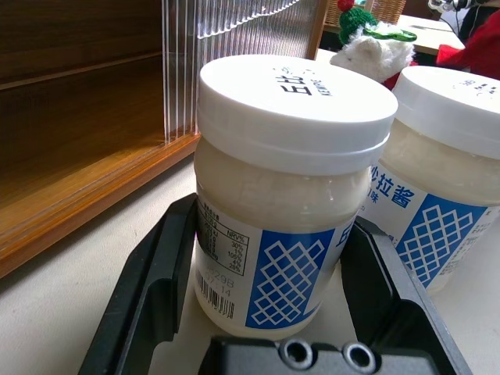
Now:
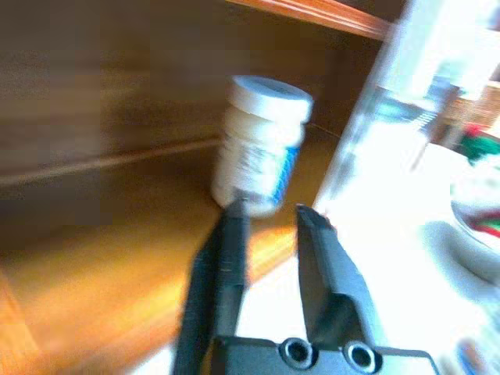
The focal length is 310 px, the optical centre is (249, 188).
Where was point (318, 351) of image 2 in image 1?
on the gripper
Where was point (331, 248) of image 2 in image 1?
on the gripper
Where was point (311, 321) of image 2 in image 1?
on the gripper
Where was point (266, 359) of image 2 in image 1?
on the gripper
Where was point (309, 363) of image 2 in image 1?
on the gripper
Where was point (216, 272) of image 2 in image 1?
on the gripper
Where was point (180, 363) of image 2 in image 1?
on the gripper
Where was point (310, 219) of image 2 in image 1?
on the gripper
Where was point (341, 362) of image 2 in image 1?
on the gripper
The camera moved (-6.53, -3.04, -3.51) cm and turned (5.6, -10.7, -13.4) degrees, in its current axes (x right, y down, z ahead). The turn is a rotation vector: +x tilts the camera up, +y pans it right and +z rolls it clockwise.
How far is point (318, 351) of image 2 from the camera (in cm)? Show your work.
In image 1: it moves with the camera, so can't triangulate
Depth by eye ≈ 6.0 cm
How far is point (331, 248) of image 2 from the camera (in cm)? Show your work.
In image 1: it moves with the camera, so can't triangulate
Depth by eye ≈ 8.5 cm
